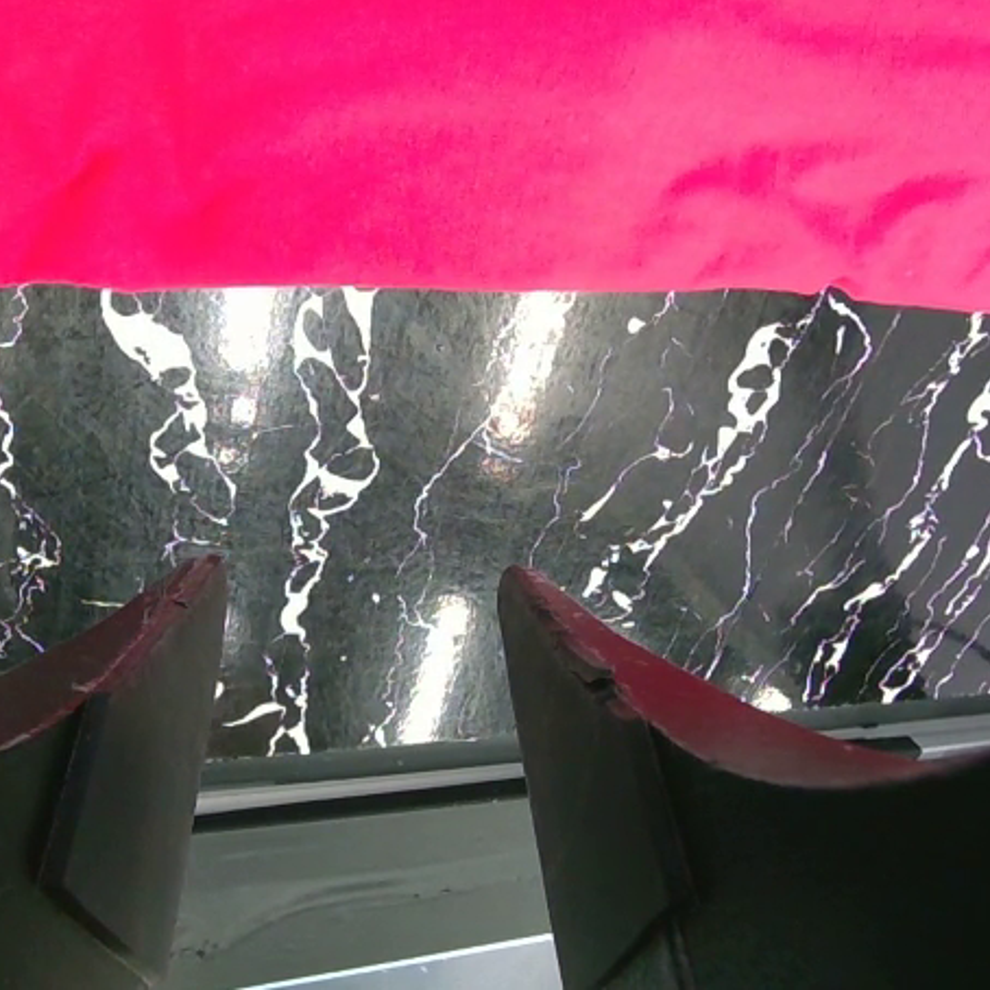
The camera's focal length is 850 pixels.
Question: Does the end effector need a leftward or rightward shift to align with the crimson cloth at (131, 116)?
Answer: left

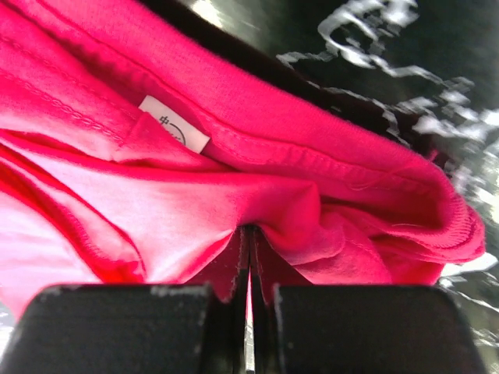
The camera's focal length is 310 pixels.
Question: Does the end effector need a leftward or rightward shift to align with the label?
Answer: left

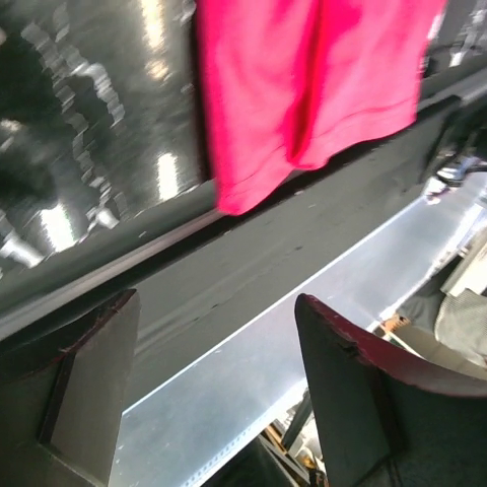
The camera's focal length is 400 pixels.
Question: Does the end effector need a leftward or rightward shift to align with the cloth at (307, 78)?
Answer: right

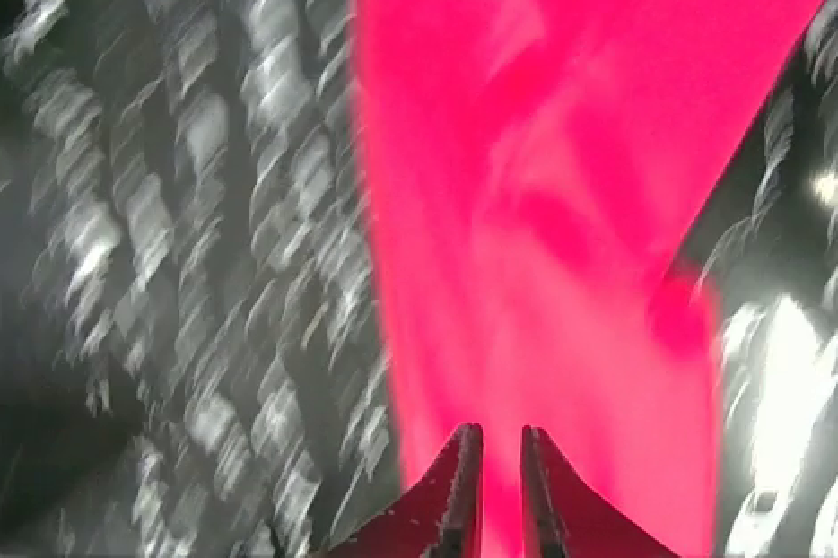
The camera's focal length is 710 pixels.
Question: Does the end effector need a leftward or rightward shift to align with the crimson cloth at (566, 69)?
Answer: right

